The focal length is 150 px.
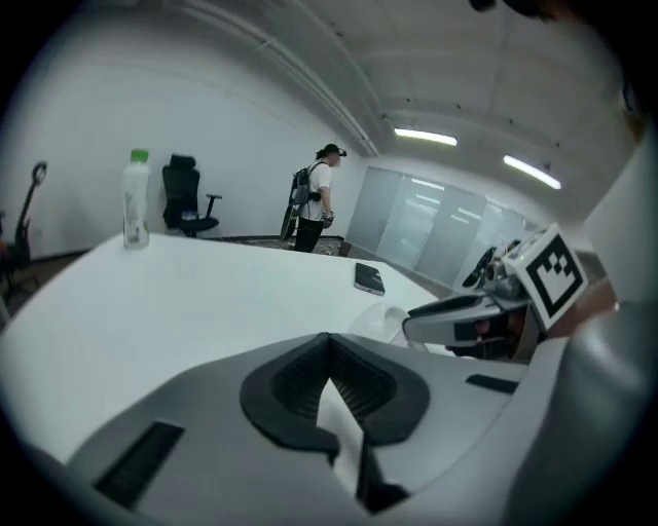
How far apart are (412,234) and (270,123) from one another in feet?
12.676

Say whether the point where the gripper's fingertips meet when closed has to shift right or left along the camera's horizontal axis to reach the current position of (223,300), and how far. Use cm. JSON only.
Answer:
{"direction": "left", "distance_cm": 15.5}

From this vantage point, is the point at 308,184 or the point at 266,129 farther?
the point at 266,129

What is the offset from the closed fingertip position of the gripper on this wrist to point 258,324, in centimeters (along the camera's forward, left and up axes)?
(7.0, 9.8, -2.9)

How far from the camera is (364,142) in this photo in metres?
3.211

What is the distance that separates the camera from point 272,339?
0.168m

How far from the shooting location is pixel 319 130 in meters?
2.635

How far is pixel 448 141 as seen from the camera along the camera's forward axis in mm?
1986

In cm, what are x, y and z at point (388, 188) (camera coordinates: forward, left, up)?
(386.6, -163.7, 197.2)

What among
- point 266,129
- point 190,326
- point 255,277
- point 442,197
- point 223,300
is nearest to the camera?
point 190,326

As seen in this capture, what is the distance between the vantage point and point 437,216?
326.3 cm

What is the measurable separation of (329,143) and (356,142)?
3.800 ft

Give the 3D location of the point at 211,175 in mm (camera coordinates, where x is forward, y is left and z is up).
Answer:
(1629, 1577, 1147)

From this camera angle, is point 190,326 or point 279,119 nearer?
point 190,326

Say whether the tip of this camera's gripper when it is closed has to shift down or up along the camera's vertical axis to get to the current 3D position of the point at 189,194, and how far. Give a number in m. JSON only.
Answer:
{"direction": "up", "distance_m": 0.855}

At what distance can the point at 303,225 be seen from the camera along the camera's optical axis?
1.661 m

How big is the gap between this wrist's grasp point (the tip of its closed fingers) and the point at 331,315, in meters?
0.134

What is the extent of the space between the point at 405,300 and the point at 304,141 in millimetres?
3270

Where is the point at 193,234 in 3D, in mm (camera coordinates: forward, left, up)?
(1489, 1607, 303)

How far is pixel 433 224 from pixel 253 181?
156.82 inches

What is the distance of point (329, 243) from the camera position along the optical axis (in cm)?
394.8

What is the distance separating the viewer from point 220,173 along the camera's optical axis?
1.717 m

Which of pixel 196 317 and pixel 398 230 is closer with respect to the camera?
pixel 196 317

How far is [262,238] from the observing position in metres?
2.788

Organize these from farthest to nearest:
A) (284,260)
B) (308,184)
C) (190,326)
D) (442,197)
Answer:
(442,197)
(308,184)
(284,260)
(190,326)

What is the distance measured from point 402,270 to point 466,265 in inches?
62.69

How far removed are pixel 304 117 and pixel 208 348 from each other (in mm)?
3483
